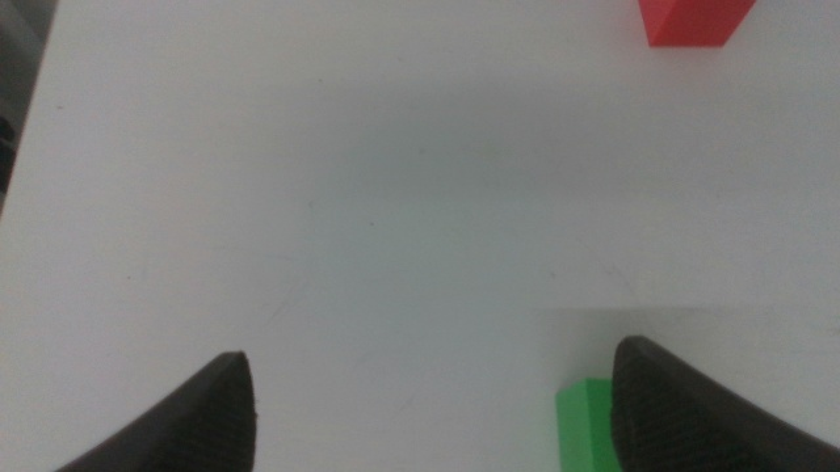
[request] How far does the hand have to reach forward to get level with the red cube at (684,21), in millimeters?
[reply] 314 mm
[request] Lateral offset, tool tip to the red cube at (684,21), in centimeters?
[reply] right: 17.0 cm
